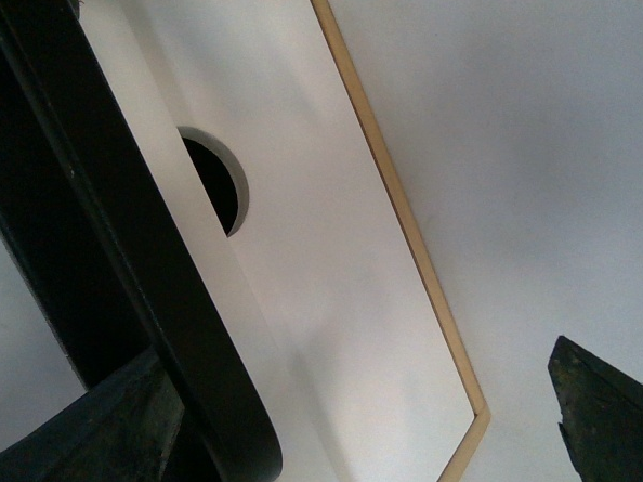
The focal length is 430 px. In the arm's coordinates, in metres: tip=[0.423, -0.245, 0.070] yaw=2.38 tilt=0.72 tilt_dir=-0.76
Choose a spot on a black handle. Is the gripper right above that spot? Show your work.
Black handle: at (144, 270)
Going straight down, the gripper lands at: (541, 206)
Gap right in the picture ≈ -0.031 m
Gap up in the picture ≈ 0.025 m, ignoring height (the point only appears below the landing spot because of the viewpoint)
Picture right, in the arm's axes = (cos(yaw), sin(yaw)) = (cos(2.38), sin(2.38)) = (-0.724, 0.690)
Picture up, in the arm's axes = (-sin(yaw), cos(yaw)) = (-0.690, -0.724)
Move = gap right * picture right + gap up * picture up = -0.031 * (-0.724, 0.690) + 0.025 * (-0.690, -0.724) = (0.005, -0.039) m
Target = tip + move = (0.423, -0.245) + (0.005, -0.039) = (0.428, -0.284) m
Length of the move = sqrt(0.005^2 + (-0.039)^2) = 0.039 m
Lined up (within 0.02 m)? 0.039 >= 0.02, so no
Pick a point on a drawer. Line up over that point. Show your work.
Drawer: at (338, 247)
Going straight down, the gripper lands at: (541, 206)
Gap right in the picture ≈ -0.058 m
Gap up in the picture ≈ -0.016 m
Picture right, in the arm's axes = (cos(yaw), sin(yaw)) = (cos(2.38), sin(2.38)) = (-0.724, 0.690)
Picture up, in the arm's axes = (-sin(yaw), cos(yaw)) = (-0.690, -0.724)
Move = gap right * picture right + gap up * picture up = -0.058 * (-0.724, 0.690) + (-0.016) * (-0.690, -0.724) = (0.053, -0.028) m
Target = tip + move = (0.423, -0.245) + (0.053, -0.028) = (0.476, -0.273) m
Length of the move = sqrt(0.053^2 + (-0.028)^2) = 0.060 m
Lined up to begin with (within 0.02 m)? 0.060 >= 0.02, so no
